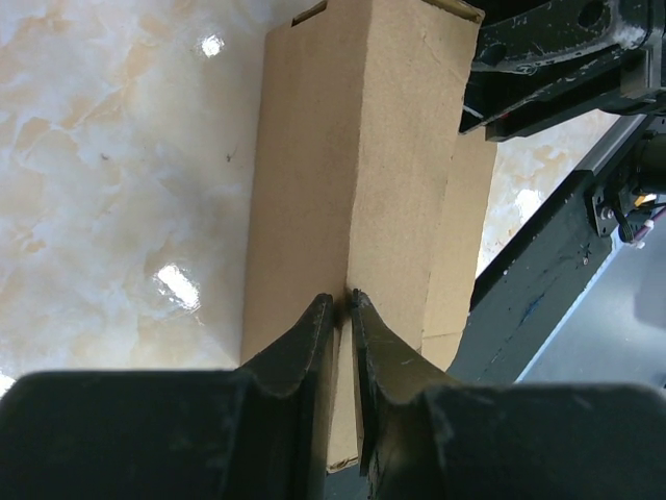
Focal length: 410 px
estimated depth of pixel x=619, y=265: 0.482 m
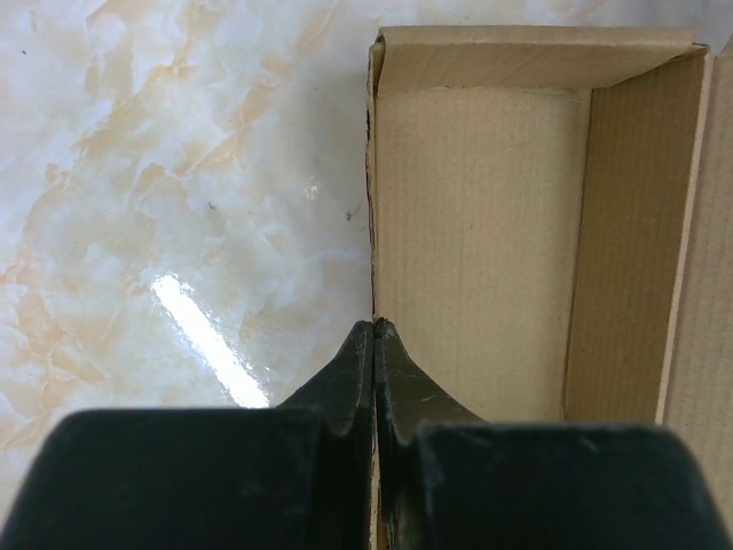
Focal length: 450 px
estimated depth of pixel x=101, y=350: 0.186 m
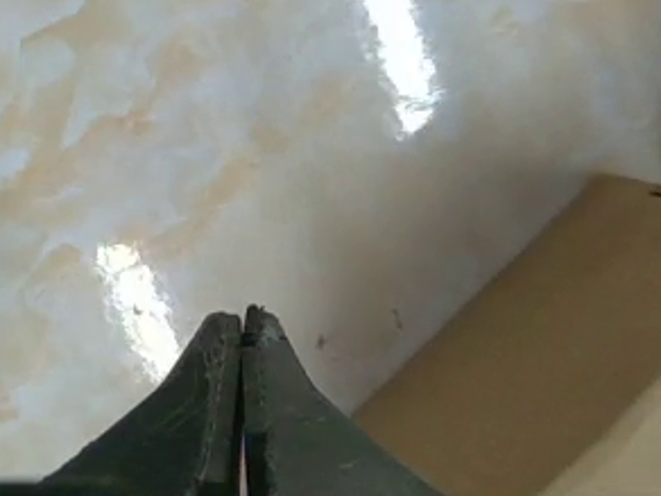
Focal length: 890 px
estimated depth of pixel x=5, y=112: 0.213 m
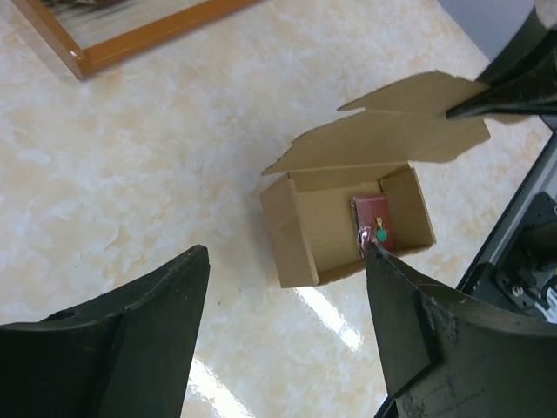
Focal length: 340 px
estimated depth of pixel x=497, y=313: 0.076 m
